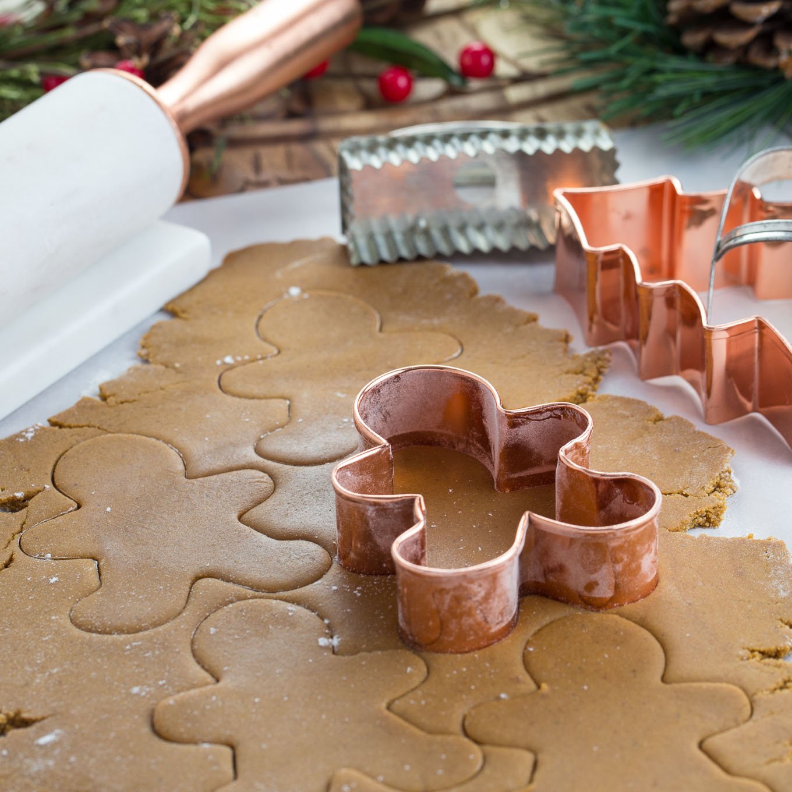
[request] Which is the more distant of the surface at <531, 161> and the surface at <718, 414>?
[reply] the surface at <531, 161>
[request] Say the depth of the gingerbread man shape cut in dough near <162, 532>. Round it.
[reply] 41cm
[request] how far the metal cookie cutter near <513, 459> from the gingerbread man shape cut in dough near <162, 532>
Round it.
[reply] 9cm
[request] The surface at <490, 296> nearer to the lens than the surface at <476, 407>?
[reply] no
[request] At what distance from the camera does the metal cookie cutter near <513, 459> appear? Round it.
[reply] 42cm
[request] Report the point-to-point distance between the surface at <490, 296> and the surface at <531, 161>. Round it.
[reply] 5cm
